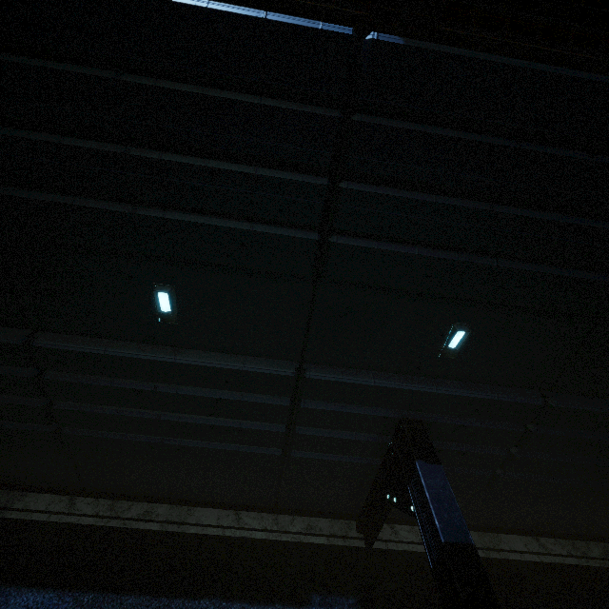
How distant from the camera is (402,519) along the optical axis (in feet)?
33.3

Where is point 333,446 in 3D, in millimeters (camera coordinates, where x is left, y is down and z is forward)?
(-768, 3763, 8055)

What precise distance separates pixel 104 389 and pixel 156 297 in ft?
9.65

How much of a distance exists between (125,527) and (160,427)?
151 inches

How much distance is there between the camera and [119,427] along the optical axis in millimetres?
7770

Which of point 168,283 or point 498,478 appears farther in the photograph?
point 498,478

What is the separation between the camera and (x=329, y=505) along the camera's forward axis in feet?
32.0

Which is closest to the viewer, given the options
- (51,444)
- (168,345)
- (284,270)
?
(284,270)

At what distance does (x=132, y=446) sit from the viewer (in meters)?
8.12

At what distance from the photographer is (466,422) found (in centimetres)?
764

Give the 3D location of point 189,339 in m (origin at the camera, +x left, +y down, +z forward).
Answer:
(2.52, 0.76, 6.70)

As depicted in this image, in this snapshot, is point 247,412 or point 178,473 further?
point 178,473

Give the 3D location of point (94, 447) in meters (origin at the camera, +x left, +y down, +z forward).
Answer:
(5.61, 3.83, 8.15)

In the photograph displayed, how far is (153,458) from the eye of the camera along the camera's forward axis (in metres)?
8.34

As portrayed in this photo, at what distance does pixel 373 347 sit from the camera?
22.2 ft

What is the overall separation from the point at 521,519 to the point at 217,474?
1002 cm

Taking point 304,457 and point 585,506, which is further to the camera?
point 585,506

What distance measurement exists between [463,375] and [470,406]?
862 millimetres

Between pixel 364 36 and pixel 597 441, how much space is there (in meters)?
10.5

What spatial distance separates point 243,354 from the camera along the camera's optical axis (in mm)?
6887

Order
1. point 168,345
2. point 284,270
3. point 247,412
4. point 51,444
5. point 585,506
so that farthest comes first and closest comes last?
point 585,506 → point 51,444 → point 247,412 → point 168,345 → point 284,270

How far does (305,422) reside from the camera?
7633 mm

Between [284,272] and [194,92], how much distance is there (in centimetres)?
305
